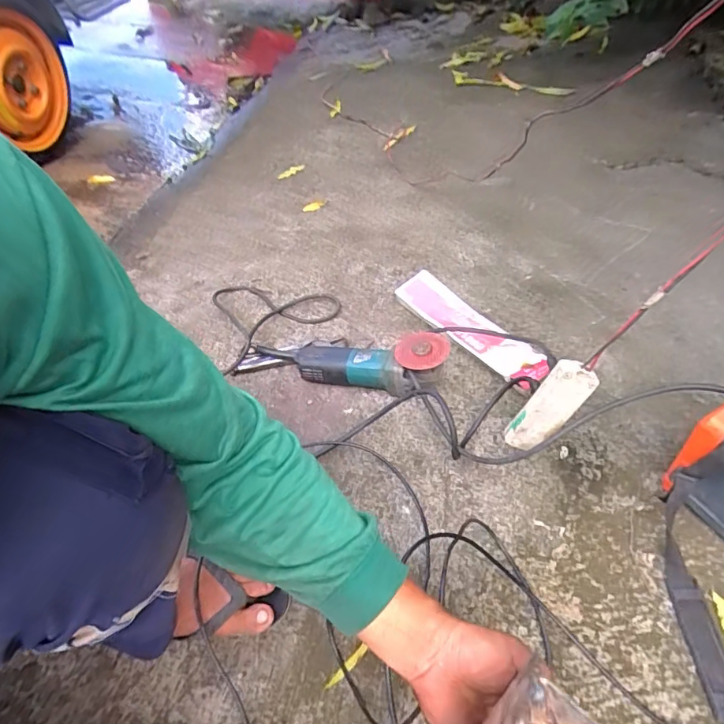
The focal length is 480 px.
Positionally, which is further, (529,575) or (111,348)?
(529,575)

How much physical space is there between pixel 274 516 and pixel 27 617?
0.596 feet

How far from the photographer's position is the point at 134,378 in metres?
0.282

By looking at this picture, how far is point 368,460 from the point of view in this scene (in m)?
0.732

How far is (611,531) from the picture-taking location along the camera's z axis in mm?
613

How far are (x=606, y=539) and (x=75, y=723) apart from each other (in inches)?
25.97

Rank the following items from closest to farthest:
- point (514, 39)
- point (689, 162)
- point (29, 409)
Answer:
point (29, 409) < point (689, 162) < point (514, 39)

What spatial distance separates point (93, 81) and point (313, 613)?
263.8 cm

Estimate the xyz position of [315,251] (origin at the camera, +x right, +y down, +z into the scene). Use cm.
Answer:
(-11.3, -26.9, 118.4)

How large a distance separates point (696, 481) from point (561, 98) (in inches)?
59.85

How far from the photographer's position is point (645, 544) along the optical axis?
59.7 cm

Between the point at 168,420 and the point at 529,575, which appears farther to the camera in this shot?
the point at 529,575

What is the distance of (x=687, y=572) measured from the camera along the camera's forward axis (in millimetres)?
570

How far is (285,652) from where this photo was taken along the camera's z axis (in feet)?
1.862

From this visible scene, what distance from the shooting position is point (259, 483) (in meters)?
0.386

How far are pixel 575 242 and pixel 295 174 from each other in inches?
34.82

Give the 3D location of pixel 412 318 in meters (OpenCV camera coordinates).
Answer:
(0.100, -0.086, 0.953)

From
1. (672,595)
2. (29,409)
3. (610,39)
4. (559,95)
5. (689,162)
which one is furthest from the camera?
(610,39)

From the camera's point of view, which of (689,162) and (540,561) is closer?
(540,561)

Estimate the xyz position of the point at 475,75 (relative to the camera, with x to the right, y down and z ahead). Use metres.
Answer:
(0.446, -1.122, 1.893)

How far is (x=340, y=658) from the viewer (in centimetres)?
55.0

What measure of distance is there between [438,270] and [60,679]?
35.70 inches

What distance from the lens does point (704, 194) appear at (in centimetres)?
110.8
